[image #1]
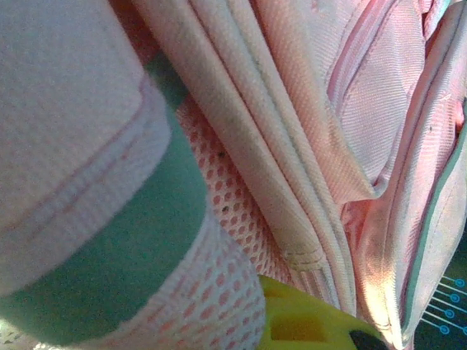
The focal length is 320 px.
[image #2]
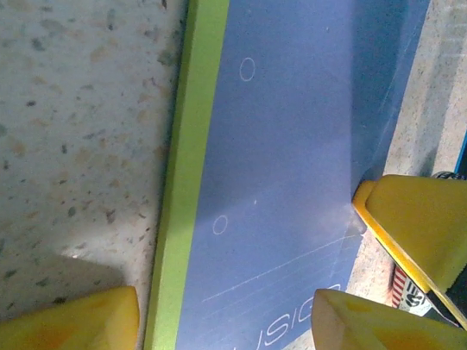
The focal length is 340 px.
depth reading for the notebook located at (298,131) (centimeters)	12.7
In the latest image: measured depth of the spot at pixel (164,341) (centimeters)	10.6
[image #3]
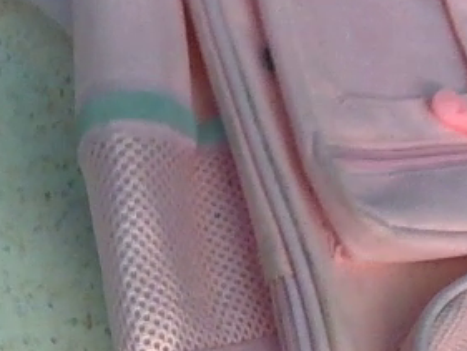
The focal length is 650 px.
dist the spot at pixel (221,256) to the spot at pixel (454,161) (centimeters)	9.2
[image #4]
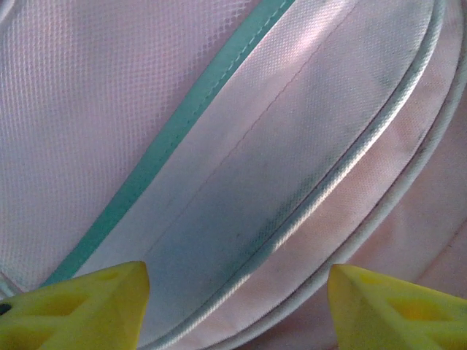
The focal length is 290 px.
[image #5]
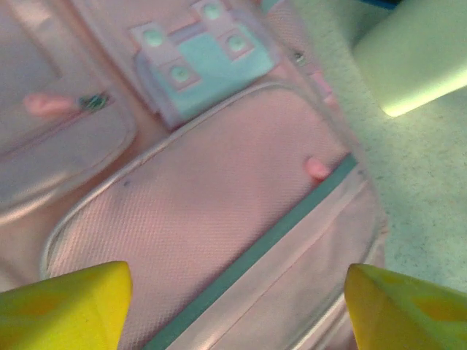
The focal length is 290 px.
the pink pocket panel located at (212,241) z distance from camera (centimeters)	18.9
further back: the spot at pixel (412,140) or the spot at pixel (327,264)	spot at pixel (412,140)
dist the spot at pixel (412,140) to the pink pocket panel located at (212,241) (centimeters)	35.1
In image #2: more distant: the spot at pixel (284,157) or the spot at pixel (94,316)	spot at pixel (284,157)
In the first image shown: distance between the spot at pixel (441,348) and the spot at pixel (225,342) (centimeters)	86.0
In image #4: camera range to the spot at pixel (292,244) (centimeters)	11.6
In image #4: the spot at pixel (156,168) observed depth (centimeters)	10.5
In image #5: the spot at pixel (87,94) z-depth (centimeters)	19.3
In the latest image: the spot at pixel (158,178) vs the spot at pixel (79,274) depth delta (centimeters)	10.9
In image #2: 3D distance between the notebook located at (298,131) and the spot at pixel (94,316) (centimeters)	9.1
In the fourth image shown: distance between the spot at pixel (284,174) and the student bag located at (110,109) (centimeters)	6.7
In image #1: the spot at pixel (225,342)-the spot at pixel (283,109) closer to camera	spot at pixel (225,342)
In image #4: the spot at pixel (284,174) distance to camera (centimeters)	9.6
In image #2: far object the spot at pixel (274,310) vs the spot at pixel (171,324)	spot at pixel (274,310)
